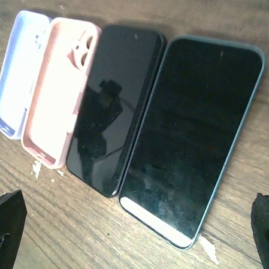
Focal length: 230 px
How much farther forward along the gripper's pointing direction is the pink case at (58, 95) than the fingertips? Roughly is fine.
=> 17 cm along the approach axis.
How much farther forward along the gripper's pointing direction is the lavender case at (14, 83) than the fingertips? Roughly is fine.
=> 22 cm along the approach axis.
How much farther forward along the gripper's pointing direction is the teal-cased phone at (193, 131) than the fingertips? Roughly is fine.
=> 7 cm along the approach axis.
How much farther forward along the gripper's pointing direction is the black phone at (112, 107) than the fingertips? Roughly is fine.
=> 12 cm along the approach axis.
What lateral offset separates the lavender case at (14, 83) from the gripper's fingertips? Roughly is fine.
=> 17 cm to the left to line up with the lavender case at (14, 83).
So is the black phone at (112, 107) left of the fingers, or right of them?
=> Left, as far as I can tell.
